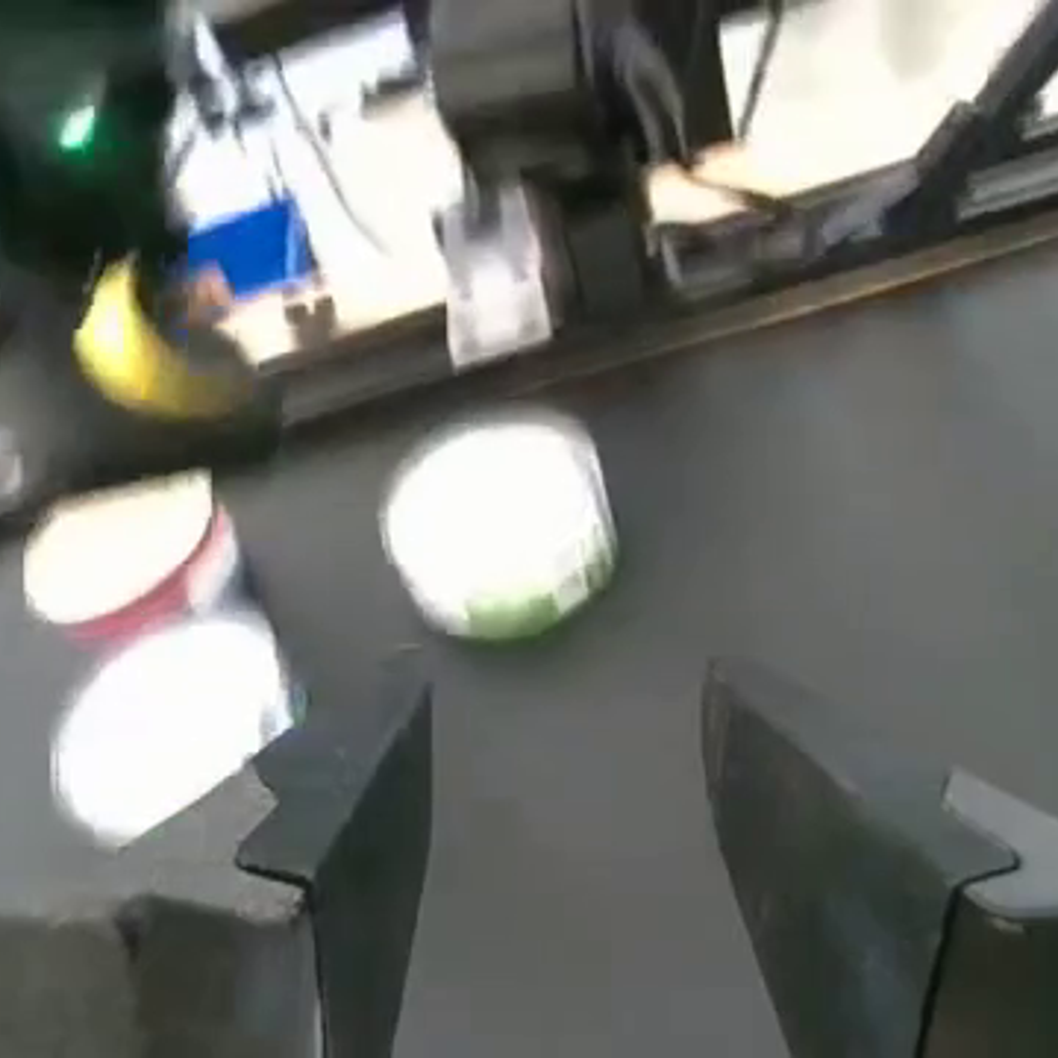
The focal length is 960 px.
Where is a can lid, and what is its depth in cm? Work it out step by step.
Position in the image: (121, 539)
Edges: (24, 573), (207, 530)
Span in the image = sqrt((207 - 24)^2 + (573 - 530)^2) = 188 px
Physical span: about 7.4 cm
Depth = focal length * physical span / span in the image = 960 * 7.4 / 188 = 37.8 cm
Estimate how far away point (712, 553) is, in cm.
34.1
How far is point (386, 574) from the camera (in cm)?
38.6
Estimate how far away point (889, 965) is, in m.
0.066
